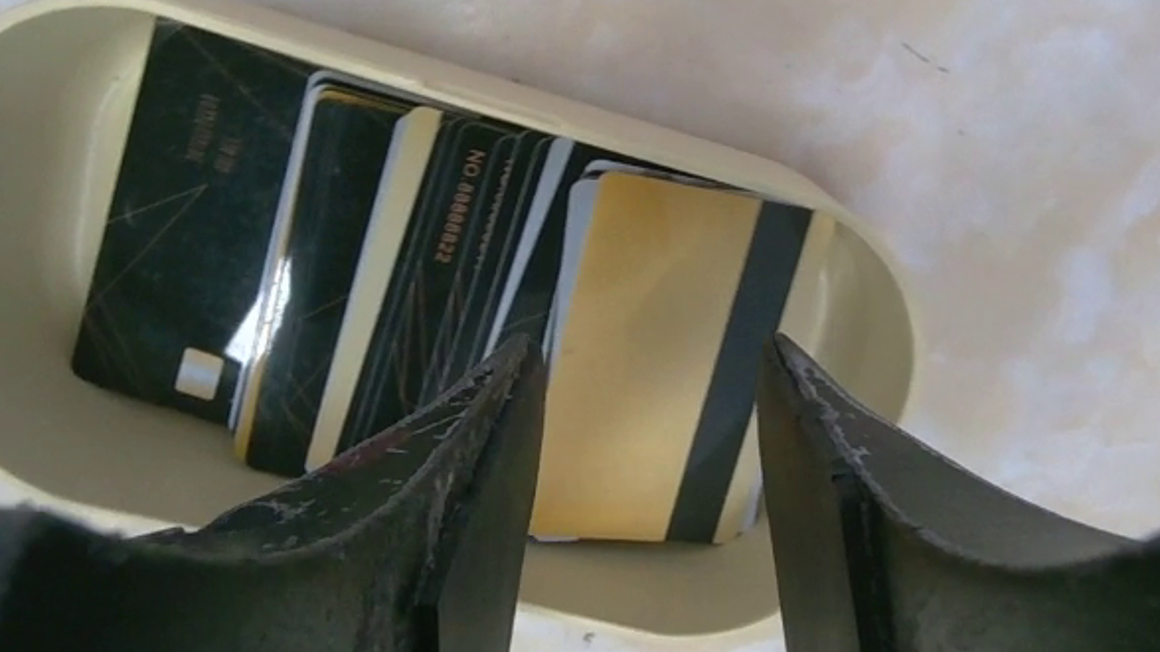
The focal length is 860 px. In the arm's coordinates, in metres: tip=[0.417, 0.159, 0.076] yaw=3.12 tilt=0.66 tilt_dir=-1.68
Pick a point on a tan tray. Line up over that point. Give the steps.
Tan tray: at (16, 139)
Going straight down, the gripper lands at: (641, 297)
Offset right in the picture ≈ -0.124 m
Offset up in the picture ≈ 0.033 m
Picture right, in the arm's axes = (cos(yaw), sin(yaw)) = (cos(3.12), sin(3.12)) = (-1.000, 0.022)
Picture up, in the arm's axes = (-sin(yaw), cos(yaw)) = (-0.022, -1.000)
Move = offset right · picture right + offset up · picture up = -0.124 · (-1.000, 0.022) + 0.033 · (-0.022, -1.000) = (0.123, -0.036) m
Target = tip + move = (0.417, 0.159) + (0.123, -0.036) = (0.540, 0.123) m
Length of the move = √(0.123² + (-0.036)²) = 0.128 m
Lined up before the move (within 0.02 m)? 0.128 ≥ 0.02, so no
